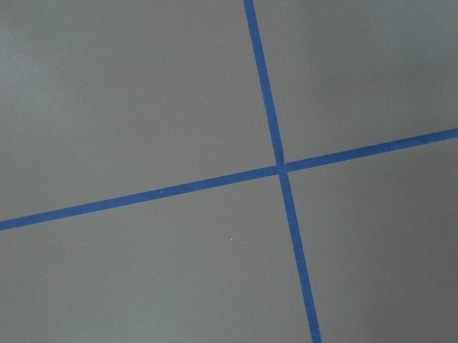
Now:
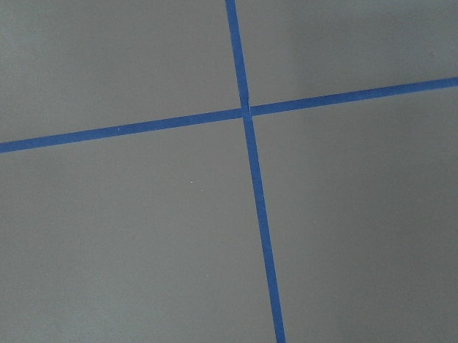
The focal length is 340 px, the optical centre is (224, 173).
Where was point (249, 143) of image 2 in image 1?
[286, 198]
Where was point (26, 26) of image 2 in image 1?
[73, 102]
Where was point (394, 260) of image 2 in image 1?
[441, 310]
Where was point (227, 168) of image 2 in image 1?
[265, 224]
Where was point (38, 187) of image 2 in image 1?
[89, 250]
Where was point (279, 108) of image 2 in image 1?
[314, 163]
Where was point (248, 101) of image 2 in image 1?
[283, 158]
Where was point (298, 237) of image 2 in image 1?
[340, 289]
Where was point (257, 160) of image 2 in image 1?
[295, 214]
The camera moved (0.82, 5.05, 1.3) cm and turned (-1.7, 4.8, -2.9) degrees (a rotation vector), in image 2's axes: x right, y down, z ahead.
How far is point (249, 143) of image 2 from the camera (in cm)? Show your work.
In image 1: (286, 198)
Lens distortion: small
Without the rotation = (286, 198) rotated by (1.7, -4.8, 2.9) degrees = (256, 190)
Disparity in y = 190 - 143 = 47 px
Pixels from centre = 190 - 173 = 17 px
Depth = (focal length * move down - pixels from centre * move ahead) / disparity = (340 * 5.05 - 17 * 1.3) / 47 = (1717 - 22.1) / 47 = 1694.9 / 47 = 36.1 cm
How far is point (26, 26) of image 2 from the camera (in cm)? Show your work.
In image 1: (73, 102)
Lens distortion: small
Without the rotation = (73, 102) rotated by (1.7, -4.8, 2.9) degrees = (41, 79)
Disparity in y = 79 - 26 = 53 px
Pixels from centre = 79 - 173 = -94 px
Depth = (focal length * move down - pixels from centre * move ahead) / disparity = (340 * 5.05 - (-94) * 1.3) / 53 = (1717 - (-122.2)) / 53 = 1839.2 / 53 = 34.7 cm
